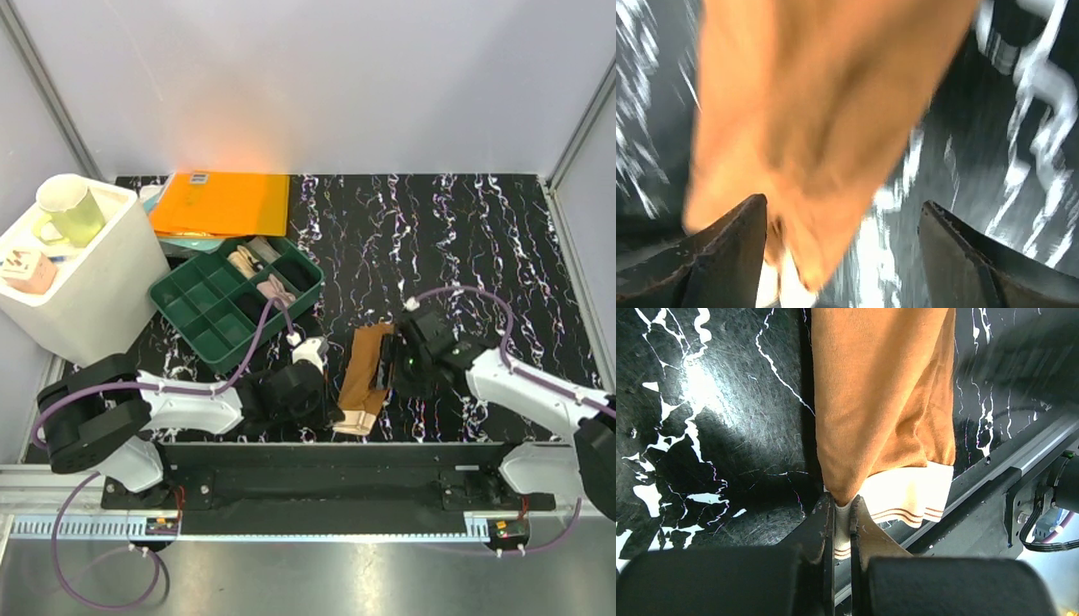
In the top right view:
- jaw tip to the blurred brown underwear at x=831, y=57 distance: 0.055 m
